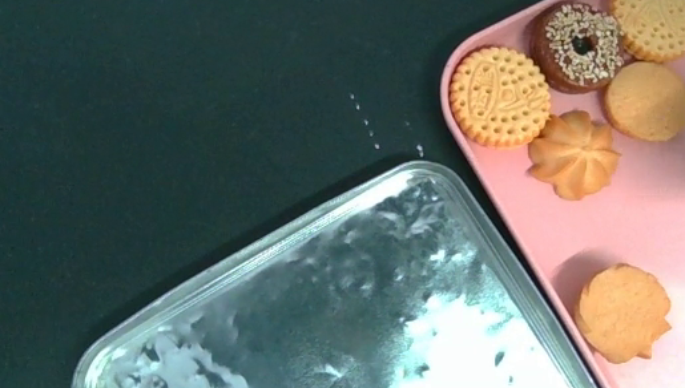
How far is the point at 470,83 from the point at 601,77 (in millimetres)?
62

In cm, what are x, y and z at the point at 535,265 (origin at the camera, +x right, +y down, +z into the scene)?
(8.5, 3.1, 25.1)

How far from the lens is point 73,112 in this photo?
276 mm

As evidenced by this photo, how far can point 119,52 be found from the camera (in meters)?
0.280

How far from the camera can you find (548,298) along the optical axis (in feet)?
0.828

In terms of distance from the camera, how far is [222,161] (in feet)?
0.892

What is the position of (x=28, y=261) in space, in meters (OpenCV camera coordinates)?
(-0.134, 0.028, 0.266)

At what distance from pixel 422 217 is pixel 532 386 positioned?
0.291 feet

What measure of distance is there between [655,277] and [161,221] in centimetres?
21.9

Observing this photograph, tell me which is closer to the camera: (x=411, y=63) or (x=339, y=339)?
(x=339, y=339)

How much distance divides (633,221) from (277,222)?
167mm

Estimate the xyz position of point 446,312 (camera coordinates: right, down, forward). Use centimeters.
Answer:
(4.6, 5.3, 25.7)

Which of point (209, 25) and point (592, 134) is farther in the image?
point (209, 25)

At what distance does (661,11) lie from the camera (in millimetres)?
267

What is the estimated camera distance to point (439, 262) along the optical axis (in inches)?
10.26

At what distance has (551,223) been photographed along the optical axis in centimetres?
26.2

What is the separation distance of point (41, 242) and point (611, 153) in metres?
0.259

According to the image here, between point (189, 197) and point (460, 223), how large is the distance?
4.85 inches

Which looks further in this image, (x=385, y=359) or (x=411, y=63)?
(x=411, y=63)

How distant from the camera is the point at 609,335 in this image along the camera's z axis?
241mm

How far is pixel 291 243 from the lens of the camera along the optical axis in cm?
26.2
